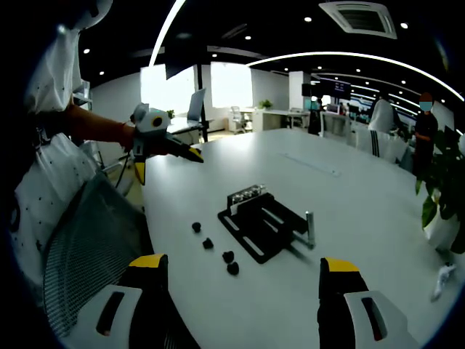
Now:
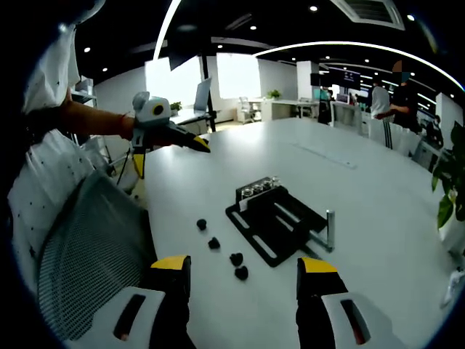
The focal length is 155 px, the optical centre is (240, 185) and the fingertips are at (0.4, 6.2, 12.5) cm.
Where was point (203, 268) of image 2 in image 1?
[198, 265]
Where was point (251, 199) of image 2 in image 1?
[240, 204]
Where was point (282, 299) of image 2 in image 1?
[271, 293]
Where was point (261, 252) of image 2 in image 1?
[250, 251]
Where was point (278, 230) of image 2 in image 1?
[265, 232]
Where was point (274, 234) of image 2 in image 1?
[261, 235]
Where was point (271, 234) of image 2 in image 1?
[259, 235]
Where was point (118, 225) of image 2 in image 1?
[117, 225]
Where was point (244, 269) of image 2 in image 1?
[235, 265]
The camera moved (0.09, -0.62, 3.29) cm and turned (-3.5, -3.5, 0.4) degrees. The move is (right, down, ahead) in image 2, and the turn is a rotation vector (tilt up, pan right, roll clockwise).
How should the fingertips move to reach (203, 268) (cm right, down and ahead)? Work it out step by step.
In image 1: (198, 265)
Lens distortion: noticeable, but triangulation still works here
With the camera's turn undone = (198, 265) rotated by (3.5, 3.5, -0.4) degrees = (210, 253)
Parallax in y = 253 - 268 = -15 px
Pixels from centre = 253 - 185 = 68 px
Depth = (focal length * move down - pixels from centre * move ahead) / parallax = (155 * (-0.62) - 68 * 3.29) / (-15) = (-96.1 - 223.72) / (-15) = -319.82 / (-15) = 21.3 cm
Right of the camera: about -5.8 cm
Down from the camera: about 13.0 cm
Offset = (right, down, depth) - fingertips = (-5.8, 13.0, 21.3) - (0.4, 6.2, 12.5) = (-6.2, 6.8, 8.8) cm
Between the fingers? no
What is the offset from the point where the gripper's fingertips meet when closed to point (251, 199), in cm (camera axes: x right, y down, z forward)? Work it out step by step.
In image 1: (240, 204)
Lens distortion: small
With the camera's turn undone = (240, 204) rotated by (3.5, 3.5, -0.4) degrees = (250, 194)
Parallax in y = 194 - 199 = -5 px, too small to triangulate
Depth by eye: about 26.3 cm
Right of the camera = (x - centre x) * depth / focal length = (251 - 240) * 26.3 / 155 = 1.9 cm
Down from the camera = (y - centre y) * depth / focal length = (199 - 185) * 26.3 / 155 = 2.4 cm
Offset = (right, down, depth) - fingertips = (1.9, 2.4, 26.3) - (0.4, 6.2, 12.5) = (1.5, -3.8, 13.8) cm
Between the fingers? no
